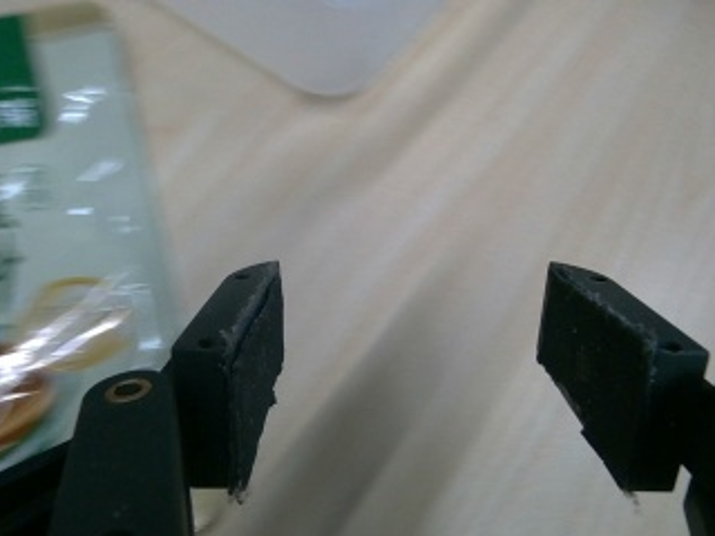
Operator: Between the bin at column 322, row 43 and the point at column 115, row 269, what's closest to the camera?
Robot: The point at column 115, row 269
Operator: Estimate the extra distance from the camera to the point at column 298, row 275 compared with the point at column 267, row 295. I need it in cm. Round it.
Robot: Approximately 8 centimeters
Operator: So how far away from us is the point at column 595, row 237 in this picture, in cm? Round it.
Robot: Approximately 17 centimeters
